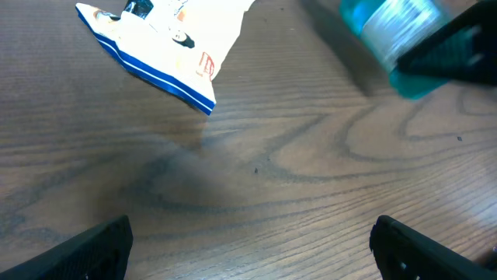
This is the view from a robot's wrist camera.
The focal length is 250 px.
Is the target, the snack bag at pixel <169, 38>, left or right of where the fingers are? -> Left.
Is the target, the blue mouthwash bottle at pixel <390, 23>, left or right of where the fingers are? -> Right.
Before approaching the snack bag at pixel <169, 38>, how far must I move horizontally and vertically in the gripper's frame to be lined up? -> 2.4 inches left, 2.3 inches up.
